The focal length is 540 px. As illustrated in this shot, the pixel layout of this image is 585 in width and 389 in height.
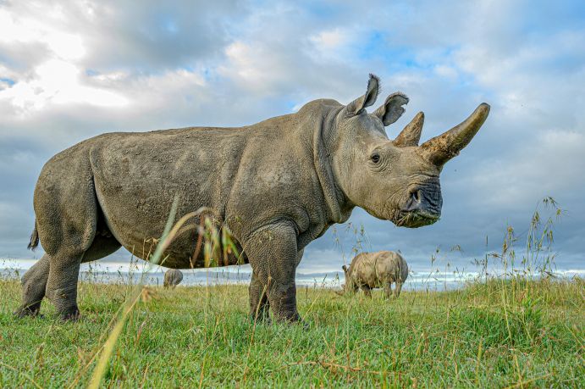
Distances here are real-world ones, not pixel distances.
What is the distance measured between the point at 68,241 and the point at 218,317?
2650mm

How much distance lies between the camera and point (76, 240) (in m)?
5.98

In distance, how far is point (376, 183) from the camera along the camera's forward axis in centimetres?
494

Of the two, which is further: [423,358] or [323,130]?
[323,130]

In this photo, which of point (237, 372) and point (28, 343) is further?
point (28, 343)

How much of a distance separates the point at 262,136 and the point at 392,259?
7588 millimetres

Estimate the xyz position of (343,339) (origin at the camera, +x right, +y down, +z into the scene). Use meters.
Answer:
(0.37, 1.07, 4.00)

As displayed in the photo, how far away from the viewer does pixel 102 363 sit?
1539 mm

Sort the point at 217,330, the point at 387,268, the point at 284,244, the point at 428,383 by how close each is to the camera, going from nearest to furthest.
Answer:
the point at 428,383, the point at 217,330, the point at 284,244, the point at 387,268

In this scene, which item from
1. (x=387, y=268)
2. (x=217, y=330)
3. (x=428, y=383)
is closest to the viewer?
(x=428, y=383)

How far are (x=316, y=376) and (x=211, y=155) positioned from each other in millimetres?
2945

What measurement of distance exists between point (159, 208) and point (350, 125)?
6.91 feet

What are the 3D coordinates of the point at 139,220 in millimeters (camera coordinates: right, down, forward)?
(-1598, 274, 5652)

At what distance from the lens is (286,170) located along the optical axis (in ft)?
17.0

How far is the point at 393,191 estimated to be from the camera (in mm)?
4824

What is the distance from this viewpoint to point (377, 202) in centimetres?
495

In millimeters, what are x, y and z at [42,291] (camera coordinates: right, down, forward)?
(-3096, 1196, 6719)

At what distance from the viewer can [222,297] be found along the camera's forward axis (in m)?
8.48

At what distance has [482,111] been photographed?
178 inches

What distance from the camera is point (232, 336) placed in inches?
161

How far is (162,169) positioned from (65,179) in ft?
4.25

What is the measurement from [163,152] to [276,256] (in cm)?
173

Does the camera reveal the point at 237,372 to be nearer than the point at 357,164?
Yes
